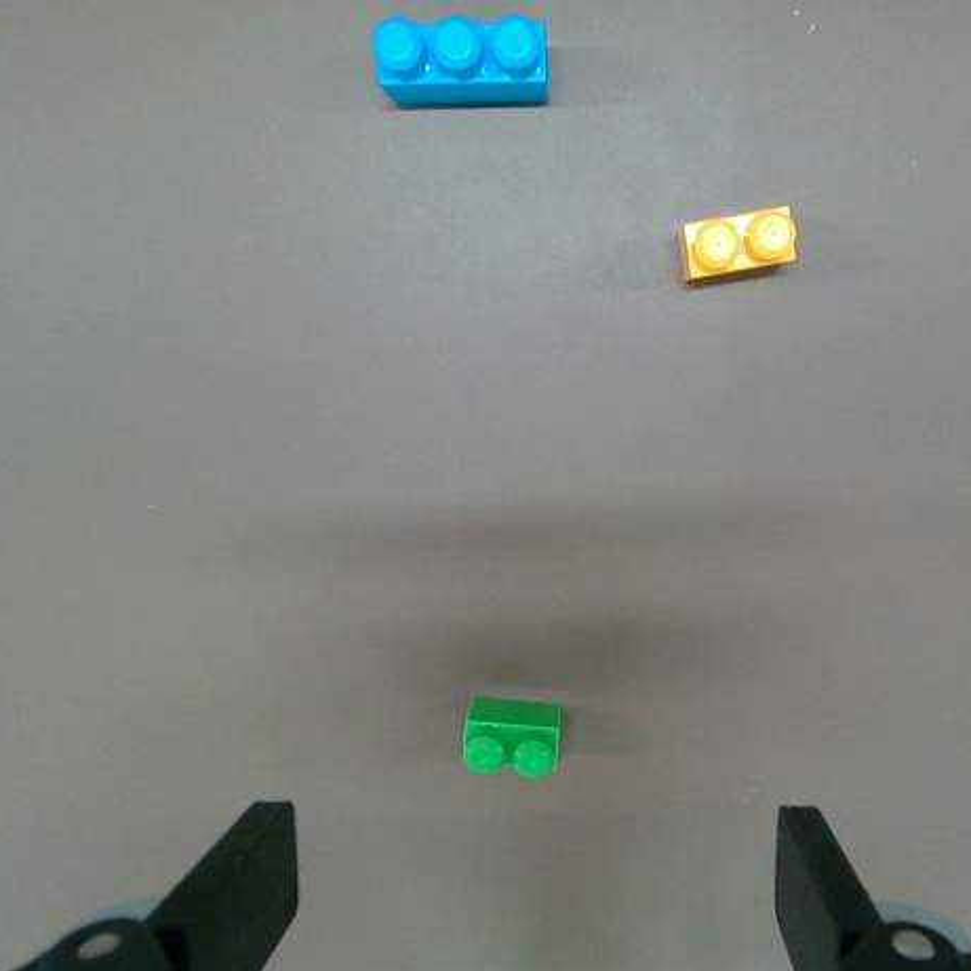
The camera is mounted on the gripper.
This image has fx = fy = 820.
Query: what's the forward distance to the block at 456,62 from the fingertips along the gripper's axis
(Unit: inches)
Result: 12.0 in
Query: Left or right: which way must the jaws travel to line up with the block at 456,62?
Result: left
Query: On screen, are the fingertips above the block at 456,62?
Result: no
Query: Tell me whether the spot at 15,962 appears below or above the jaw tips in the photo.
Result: below
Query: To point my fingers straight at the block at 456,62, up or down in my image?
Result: up
